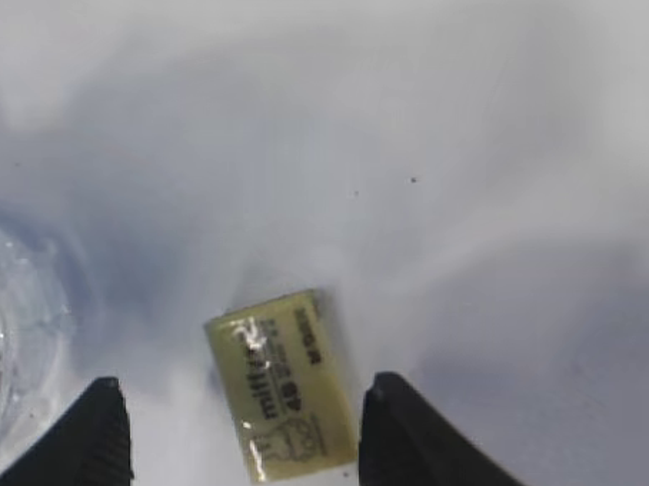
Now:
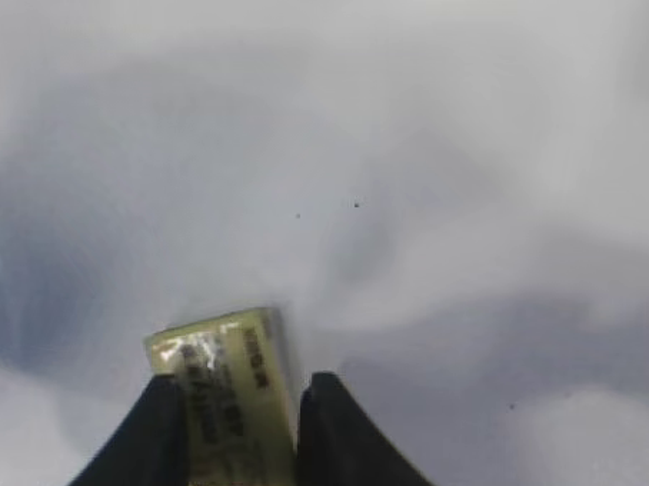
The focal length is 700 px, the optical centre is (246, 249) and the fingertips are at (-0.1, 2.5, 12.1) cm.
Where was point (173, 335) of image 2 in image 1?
[230, 319]
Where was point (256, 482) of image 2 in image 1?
[316, 452]
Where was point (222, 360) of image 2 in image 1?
[276, 341]
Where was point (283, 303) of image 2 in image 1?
[335, 283]
